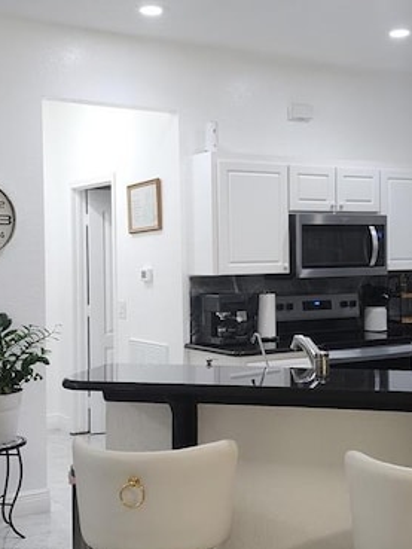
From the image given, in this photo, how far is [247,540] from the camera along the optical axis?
2.89 metres

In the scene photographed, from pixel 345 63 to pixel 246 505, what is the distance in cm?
393

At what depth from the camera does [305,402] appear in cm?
271

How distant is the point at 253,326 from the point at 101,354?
1.68 metres

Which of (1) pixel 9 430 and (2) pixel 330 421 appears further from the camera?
(1) pixel 9 430

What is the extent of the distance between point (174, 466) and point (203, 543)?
0.26 meters

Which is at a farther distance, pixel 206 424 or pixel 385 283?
pixel 385 283

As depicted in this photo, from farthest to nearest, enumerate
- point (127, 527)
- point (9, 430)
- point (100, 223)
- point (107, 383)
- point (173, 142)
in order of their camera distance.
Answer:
point (100, 223) → point (173, 142) → point (9, 430) → point (107, 383) → point (127, 527)

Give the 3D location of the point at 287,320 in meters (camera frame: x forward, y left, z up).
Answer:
(5.96, -0.57, -0.32)

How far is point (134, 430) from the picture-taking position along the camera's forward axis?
9.98ft

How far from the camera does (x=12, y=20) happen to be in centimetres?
484

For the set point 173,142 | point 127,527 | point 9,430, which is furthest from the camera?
point 173,142

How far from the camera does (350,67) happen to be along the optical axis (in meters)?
6.14

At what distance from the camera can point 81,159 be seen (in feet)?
22.5

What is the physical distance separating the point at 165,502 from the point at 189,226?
131 inches

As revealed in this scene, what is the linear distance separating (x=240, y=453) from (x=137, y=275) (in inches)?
129

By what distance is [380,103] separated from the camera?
6362 mm

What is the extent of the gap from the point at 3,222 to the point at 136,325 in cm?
154

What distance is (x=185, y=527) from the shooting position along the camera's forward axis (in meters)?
2.42

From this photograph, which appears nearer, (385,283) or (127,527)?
(127,527)

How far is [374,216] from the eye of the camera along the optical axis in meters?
5.93

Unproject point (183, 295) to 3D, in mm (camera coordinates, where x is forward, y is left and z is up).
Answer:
(5569, 139, -133)

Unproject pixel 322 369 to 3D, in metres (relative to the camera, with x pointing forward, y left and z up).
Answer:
(2.93, -0.40, -0.32)
